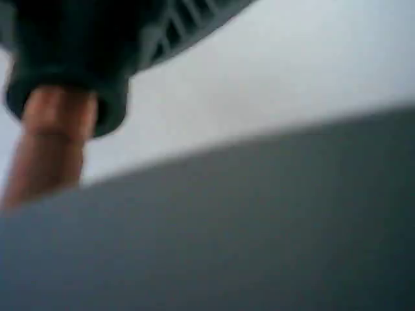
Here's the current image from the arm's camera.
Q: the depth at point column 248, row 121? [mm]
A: Approximately 318 mm.
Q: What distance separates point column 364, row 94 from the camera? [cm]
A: Roughly 31.9 cm from the viewpoint.
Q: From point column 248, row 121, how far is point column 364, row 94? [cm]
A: 12.8 cm or so.
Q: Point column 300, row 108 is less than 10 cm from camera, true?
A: no
